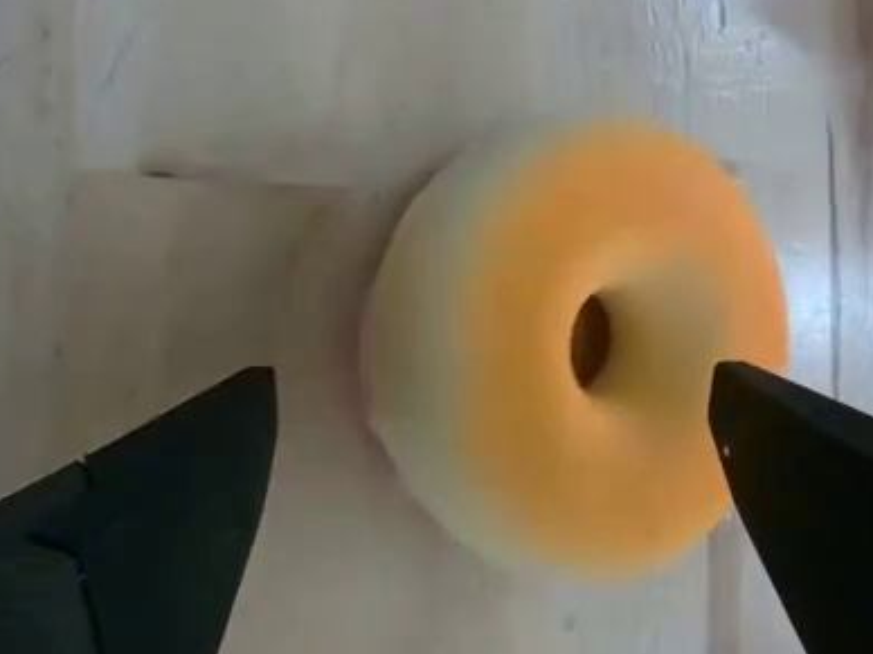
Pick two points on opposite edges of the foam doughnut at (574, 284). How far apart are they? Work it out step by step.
True span ≈ 7.7 cm
Opposite edges: (484, 554), (659, 130)
Apparent span = sqrt((659 - 484)^2 + (554 - 130)^2) = 459 px
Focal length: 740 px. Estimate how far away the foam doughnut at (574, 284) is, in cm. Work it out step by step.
Depth = focal length * true span / apparent span = 740 * 7.7 / 459 = 12.4 cm
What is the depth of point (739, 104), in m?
0.174
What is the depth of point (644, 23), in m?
0.161
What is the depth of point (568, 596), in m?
0.150
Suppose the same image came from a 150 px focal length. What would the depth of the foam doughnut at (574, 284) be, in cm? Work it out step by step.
Depth = focal length * true span / apparent span = 150 * 7.7 / 459 = 2.5 cm
